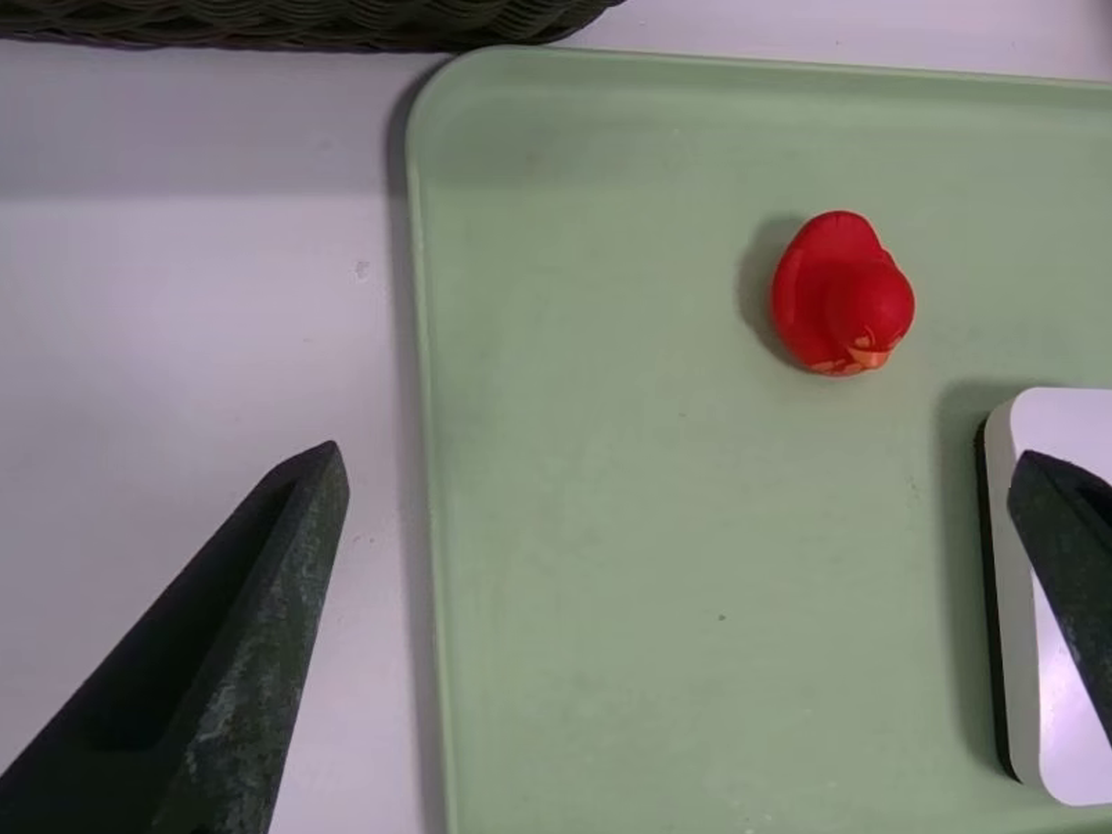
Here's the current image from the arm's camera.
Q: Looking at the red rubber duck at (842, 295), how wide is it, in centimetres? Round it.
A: 4 cm.
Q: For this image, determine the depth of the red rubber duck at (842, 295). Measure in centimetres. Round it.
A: 26 cm.
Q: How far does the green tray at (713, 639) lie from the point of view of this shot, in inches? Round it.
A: 11 in.
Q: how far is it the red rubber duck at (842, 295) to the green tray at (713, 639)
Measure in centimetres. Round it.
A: 11 cm.
